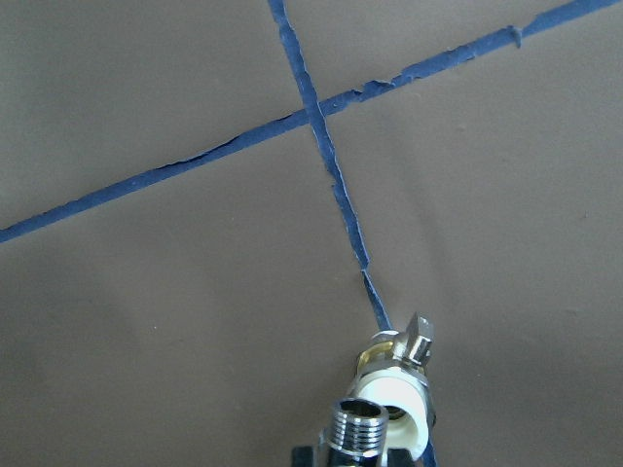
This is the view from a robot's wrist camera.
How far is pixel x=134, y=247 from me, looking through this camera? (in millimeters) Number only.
318
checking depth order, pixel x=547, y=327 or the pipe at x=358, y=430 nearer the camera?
pipe at x=358, y=430
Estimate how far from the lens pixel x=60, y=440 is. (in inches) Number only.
13.4
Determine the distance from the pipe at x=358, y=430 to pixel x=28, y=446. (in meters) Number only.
0.324
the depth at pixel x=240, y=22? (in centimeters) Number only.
29.1
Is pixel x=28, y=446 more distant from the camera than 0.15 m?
yes
